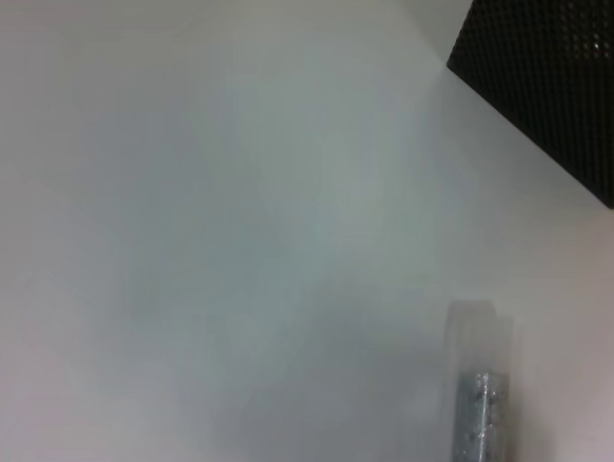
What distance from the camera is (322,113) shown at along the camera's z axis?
21.3 centimetres

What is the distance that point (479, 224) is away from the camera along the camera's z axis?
8.07 inches

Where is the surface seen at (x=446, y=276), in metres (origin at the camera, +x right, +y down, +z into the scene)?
(0.044, 0.015, 0.203)

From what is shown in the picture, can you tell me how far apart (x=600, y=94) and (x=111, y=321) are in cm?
15.8

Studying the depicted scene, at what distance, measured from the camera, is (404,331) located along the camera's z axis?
0.661 ft

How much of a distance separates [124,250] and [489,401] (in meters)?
0.12

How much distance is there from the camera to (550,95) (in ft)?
0.59

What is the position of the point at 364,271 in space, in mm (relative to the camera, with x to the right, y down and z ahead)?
(19, 13, 205)

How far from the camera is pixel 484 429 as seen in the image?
0.19 metres

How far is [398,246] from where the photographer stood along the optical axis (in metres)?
0.20

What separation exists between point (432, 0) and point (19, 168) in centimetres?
14.9

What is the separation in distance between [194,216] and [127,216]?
0.072 ft

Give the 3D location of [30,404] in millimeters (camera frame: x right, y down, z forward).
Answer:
(-87, 55, 204)

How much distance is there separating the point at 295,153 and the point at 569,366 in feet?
0.36

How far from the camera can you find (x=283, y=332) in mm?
203

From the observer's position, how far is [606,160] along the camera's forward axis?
184 mm

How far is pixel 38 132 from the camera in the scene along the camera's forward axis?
216mm

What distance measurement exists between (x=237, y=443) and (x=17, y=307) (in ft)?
0.27
